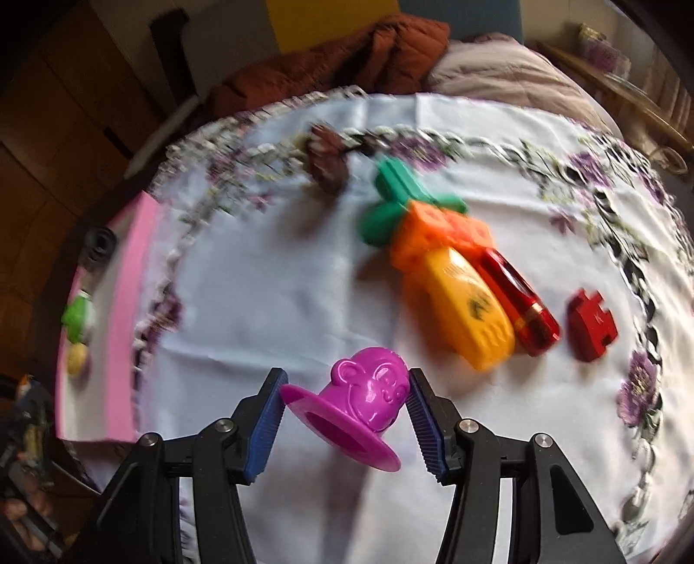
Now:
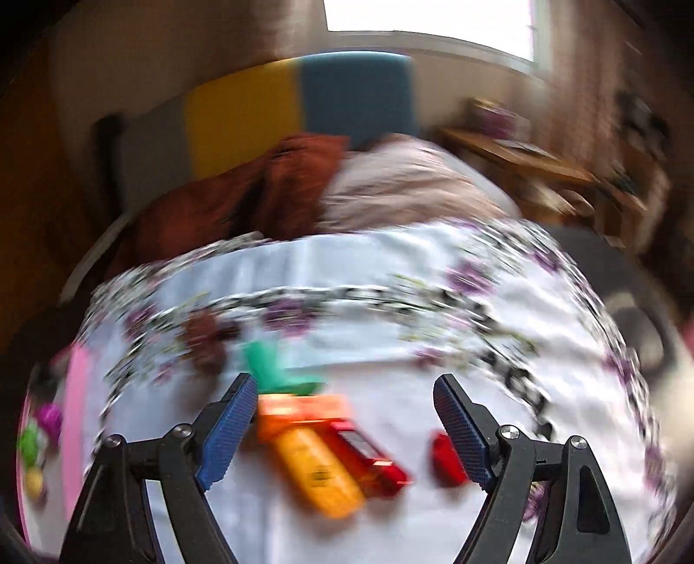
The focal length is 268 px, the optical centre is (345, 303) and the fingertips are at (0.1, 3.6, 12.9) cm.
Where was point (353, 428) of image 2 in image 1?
[507, 263]
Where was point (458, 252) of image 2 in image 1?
[579, 143]
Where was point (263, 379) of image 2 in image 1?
[410, 187]
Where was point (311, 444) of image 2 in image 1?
[465, 270]
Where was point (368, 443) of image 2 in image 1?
[523, 284]
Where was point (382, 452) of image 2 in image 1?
[536, 297]
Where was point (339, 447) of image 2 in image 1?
[494, 281]
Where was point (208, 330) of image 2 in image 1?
[334, 144]
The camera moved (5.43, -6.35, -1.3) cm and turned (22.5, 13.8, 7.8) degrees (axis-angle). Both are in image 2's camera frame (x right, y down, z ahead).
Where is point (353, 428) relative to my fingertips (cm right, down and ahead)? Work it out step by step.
Match in image 1: (507, 263)
Lens distortion: too large to triangulate
Estimated depth: about 17.1 cm
Right of the camera: about 0.5 cm
Down from the camera: about 8.6 cm
Offset = (right, down, depth) - fingertips = (0.5, 8.6, 17.1) - (0.1, 3.6, 12.9) = (0.4, 5.0, 4.2) cm
Is that point where the fingertips would close? no
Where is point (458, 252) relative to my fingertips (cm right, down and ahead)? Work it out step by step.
Match in image 1: (579, 143)
Lens distortion: too large to triangulate
Estimated depth: about 31.9 cm
Right of the camera: about 14.6 cm
Down from the camera: about -6.6 cm
Offset = (right, down, depth) - fingertips = (14.6, -6.6, 31.9) - (0.1, 3.6, 12.9) = (14.5, -10.2, 19.0) cm
Is that point where the fingertips would close? no
